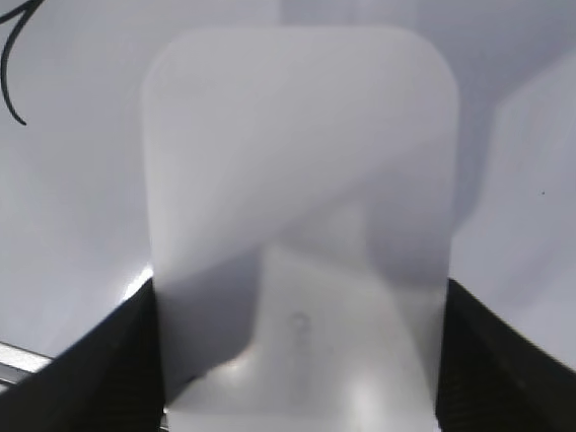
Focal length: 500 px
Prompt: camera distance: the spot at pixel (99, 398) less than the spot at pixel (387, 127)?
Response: yes

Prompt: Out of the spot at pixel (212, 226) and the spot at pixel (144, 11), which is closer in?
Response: spot at pixel (212, 226)

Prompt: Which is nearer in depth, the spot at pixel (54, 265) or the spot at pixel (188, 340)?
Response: spot at pixel (188, 340)

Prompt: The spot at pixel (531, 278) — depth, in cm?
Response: 20.7

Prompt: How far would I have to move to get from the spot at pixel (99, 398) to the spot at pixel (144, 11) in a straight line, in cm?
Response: 13.2

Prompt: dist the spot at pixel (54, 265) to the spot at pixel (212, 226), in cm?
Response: 12.3

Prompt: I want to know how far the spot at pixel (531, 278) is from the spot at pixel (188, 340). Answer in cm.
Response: 15.7

